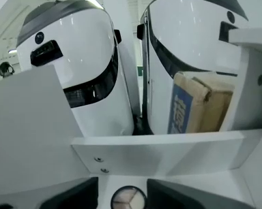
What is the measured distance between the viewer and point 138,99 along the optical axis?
1.144 meters

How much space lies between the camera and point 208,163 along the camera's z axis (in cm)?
11.4

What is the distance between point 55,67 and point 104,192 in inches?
19.59

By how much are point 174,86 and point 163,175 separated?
0.685 ft

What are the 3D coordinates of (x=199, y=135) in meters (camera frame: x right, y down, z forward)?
(0.080, 0.033, 0.106)

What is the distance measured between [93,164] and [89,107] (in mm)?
347

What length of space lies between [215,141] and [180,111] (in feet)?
0.433

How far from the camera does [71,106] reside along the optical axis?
438mm

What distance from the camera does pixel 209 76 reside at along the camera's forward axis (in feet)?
0.607

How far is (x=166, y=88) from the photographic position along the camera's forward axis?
0.490m

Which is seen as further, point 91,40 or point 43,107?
point 91,40

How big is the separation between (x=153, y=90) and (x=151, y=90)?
45 millimetres

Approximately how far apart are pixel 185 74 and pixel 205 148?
0.544 feet

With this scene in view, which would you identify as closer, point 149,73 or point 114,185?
point 114,185

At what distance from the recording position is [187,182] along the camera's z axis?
0.399 feet

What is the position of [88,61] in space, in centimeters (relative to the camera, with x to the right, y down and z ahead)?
(-16.5, -18.3, 40.3)

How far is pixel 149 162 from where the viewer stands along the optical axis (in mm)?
122

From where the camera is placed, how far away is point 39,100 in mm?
88

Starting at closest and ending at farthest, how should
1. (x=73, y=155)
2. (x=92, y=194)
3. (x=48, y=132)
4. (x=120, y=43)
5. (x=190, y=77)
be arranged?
(x=92, y=194) < (x=48, y=132) < (x=73, y=155) < (x=190, y=77) < (x=120, y=43)

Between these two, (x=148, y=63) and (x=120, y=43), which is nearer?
(x=148, y=63)

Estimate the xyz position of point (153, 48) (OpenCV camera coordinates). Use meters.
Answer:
(0.117, -0.298, 0.538)

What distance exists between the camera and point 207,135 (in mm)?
104

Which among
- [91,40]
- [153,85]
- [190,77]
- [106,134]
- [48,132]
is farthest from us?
[153,85]
